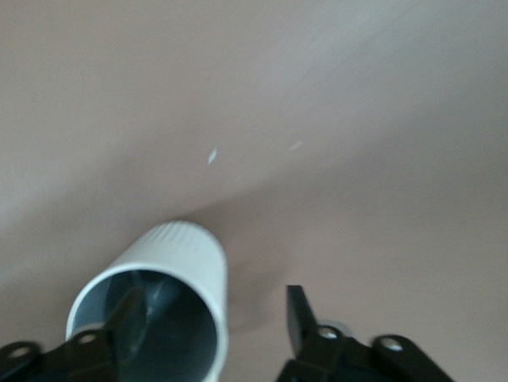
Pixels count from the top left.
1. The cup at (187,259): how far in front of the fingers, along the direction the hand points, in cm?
roughly 3.0 centimeters
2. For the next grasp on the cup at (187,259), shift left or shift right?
left
